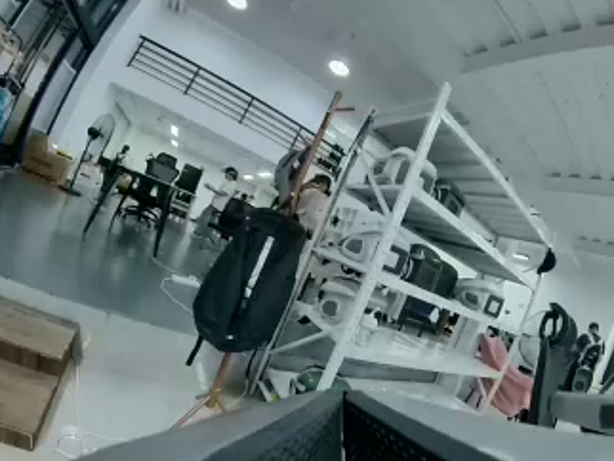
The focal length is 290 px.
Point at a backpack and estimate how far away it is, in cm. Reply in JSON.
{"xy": [258, 261], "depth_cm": 113.2}
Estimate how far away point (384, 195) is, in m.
1.470
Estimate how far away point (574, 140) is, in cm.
217.3
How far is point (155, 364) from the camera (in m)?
1.377
